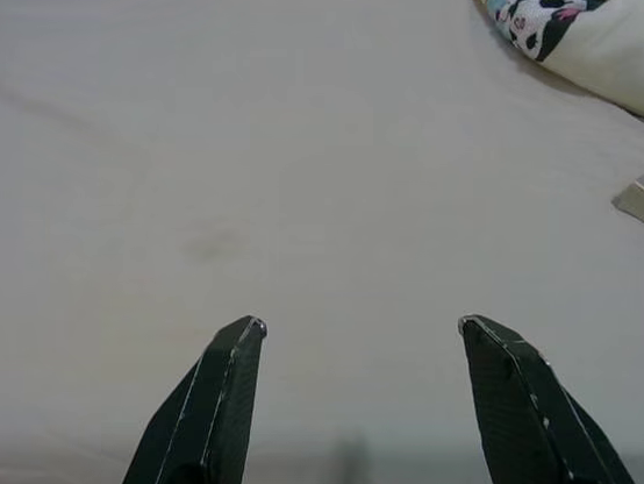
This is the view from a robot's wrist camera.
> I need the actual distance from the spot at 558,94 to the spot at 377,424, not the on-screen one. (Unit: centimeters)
38 cm.
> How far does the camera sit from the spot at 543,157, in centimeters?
37 cm.
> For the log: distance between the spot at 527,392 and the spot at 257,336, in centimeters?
6 cm.
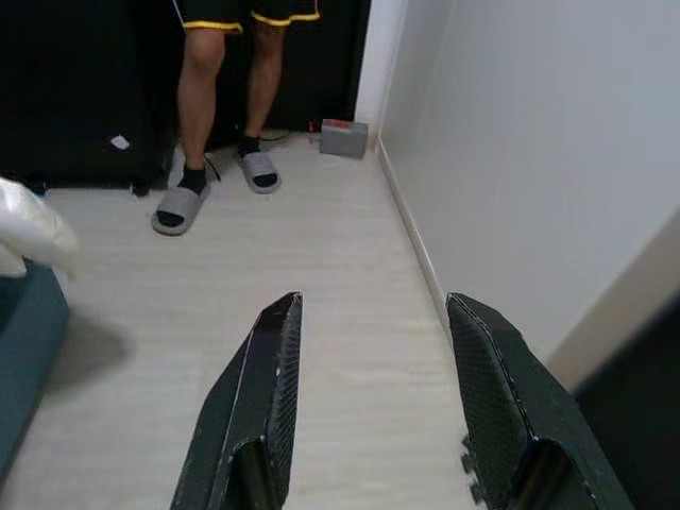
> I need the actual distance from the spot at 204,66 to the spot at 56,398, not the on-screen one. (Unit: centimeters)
84 cm.
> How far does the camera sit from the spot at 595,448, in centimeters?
7 cm.
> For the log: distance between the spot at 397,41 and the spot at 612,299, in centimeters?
117 cm.
